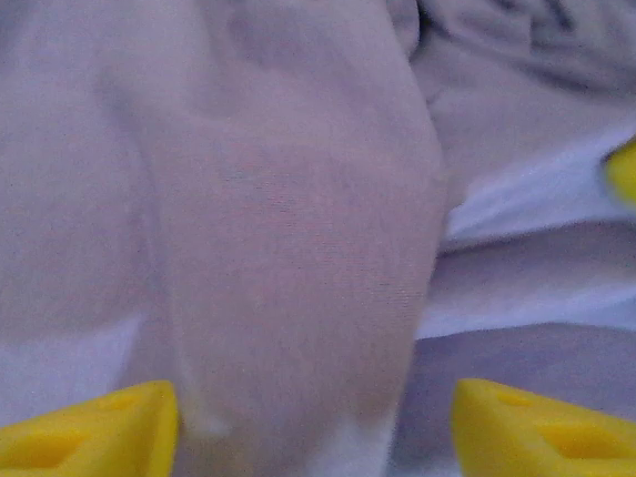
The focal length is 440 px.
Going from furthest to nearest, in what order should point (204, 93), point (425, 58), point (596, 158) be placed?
point (425, 58) > point (204, 93) > point (596, 158)

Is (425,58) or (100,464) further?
(425,58)

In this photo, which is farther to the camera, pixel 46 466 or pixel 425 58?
pixel 425 58

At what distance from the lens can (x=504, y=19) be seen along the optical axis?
158 millimetres

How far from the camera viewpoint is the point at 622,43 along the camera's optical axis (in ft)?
0.51

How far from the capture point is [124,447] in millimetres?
70

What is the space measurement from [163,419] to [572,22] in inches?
7.13

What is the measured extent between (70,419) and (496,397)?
0.08 m

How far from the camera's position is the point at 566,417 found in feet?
0.24

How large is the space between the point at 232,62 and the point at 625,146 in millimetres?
119

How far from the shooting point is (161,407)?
0.279 feet

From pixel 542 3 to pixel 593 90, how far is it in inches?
1.52

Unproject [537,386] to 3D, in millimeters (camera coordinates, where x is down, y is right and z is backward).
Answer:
(44, 66, -131)

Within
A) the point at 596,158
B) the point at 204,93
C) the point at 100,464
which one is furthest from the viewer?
the point at 204,93

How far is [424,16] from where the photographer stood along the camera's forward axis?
0.565 ft

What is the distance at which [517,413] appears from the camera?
75 millimetres

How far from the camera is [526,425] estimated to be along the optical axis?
0.07 m

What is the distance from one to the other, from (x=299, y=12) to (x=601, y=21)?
0.354 feet

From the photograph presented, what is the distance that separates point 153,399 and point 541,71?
0.16 metres

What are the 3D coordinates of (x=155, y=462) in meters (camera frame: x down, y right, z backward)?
(0.043, -0.031, -0.083)

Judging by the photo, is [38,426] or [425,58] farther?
[425,58]

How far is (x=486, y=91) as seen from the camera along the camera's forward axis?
0.474 feet

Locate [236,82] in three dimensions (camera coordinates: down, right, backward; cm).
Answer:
(-5.2, -2.7, -14.4)
